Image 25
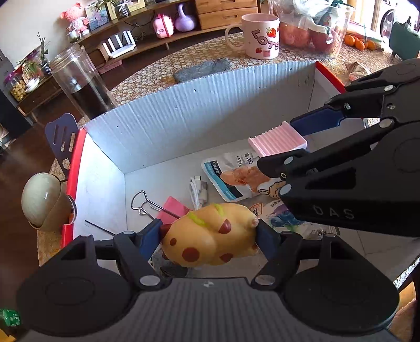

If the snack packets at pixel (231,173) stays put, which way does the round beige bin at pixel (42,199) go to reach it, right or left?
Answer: right
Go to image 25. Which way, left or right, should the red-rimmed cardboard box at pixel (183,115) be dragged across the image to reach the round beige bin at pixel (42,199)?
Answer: left
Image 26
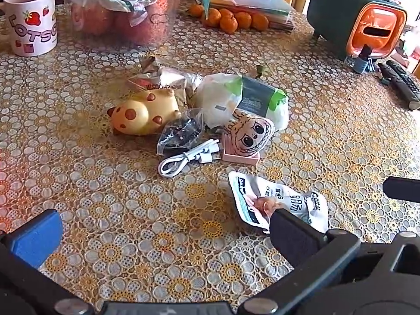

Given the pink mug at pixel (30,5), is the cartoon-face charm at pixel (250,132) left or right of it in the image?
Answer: right
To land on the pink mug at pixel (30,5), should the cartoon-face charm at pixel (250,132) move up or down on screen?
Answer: up
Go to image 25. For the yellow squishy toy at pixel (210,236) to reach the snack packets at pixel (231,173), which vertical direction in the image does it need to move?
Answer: up
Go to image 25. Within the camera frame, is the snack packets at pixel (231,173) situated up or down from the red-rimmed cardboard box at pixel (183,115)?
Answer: down
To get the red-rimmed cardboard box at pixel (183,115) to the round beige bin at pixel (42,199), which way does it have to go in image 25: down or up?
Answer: down
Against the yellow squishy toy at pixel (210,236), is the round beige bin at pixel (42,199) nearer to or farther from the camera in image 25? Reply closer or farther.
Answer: farther
